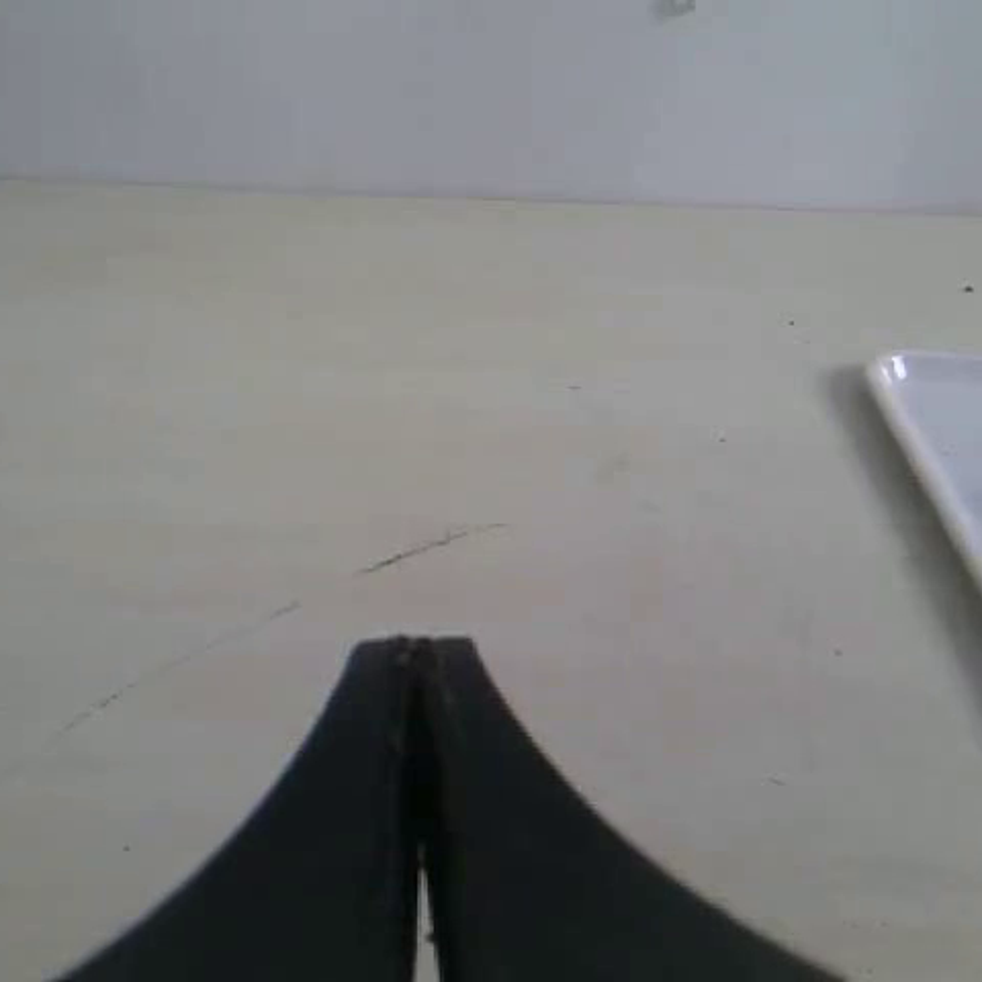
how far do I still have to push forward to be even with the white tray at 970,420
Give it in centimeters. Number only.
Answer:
34.1
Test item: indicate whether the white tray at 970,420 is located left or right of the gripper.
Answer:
right
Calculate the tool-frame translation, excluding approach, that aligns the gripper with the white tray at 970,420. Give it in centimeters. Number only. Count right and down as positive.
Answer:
(26.2, 8.2)
